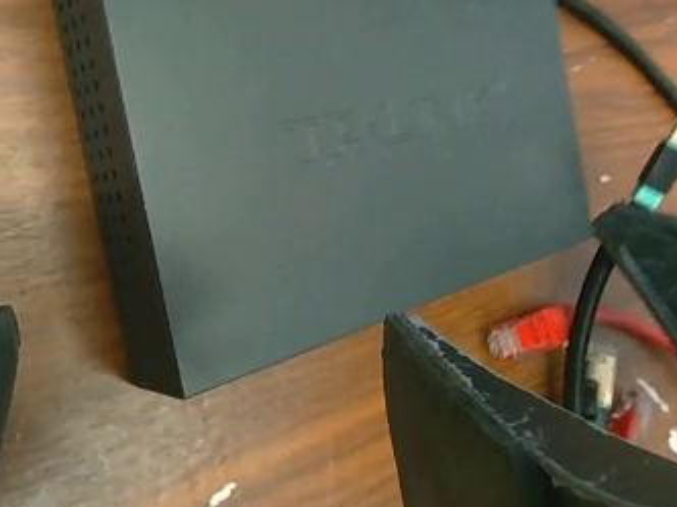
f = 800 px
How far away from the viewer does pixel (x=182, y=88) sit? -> It's 17.0 centimetres away.
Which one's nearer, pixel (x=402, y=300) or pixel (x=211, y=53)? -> Pixel (x=211, y=53), it seems.
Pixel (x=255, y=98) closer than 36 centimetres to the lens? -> yes
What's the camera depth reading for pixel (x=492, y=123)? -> That's 23.9 centimetres.
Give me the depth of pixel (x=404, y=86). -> Somewhere near 21.5 centimetres.
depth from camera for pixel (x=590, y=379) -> 30.4 centimetres.
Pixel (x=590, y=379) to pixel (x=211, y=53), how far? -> 19.7 centimetres
